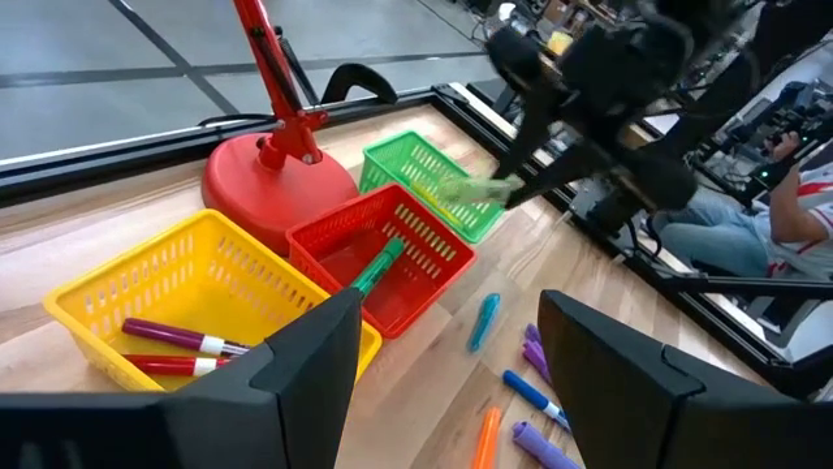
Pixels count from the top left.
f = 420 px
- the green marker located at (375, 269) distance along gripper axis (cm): 25.6
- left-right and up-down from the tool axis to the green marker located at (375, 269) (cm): 5.1 to the left and 10.3 down
